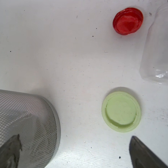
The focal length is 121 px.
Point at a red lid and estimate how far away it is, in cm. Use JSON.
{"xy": [128, 21], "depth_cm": 29.0}
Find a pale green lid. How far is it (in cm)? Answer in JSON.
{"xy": [121, 111], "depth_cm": 26.3}
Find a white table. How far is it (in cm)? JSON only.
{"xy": [49, 45], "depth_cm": 37.6}
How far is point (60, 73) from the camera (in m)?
0.34
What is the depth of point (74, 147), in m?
0.30
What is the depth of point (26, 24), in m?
0.43
